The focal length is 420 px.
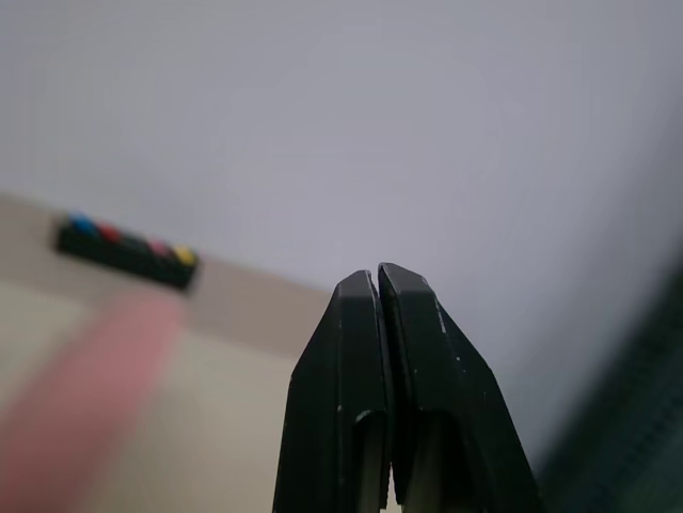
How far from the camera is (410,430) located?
61 millimetres

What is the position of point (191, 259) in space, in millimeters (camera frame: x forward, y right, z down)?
(538, -184, 3)

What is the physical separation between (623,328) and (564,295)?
17.0 cm

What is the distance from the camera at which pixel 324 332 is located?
0.242ft

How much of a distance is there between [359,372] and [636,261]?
3.063ft

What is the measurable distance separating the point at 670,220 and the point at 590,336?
0.865ft

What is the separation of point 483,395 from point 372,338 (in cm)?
1.9

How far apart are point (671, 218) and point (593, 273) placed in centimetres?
17.8

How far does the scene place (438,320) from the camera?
0.071m

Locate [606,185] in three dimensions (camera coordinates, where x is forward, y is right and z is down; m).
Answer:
(0.765, 0.498, -0.130)

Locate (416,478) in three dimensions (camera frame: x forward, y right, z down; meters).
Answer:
(0.063, 0.012, 0.034)

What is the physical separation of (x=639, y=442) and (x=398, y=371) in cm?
97.3

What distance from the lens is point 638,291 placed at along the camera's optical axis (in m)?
0.817

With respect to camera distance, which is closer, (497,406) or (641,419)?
(497,406)

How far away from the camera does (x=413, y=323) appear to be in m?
0.070

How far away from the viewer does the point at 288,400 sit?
0.063 metres

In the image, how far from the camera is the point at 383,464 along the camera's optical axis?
0.063 m

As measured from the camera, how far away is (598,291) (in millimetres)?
808

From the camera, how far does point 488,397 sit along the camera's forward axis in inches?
2.45
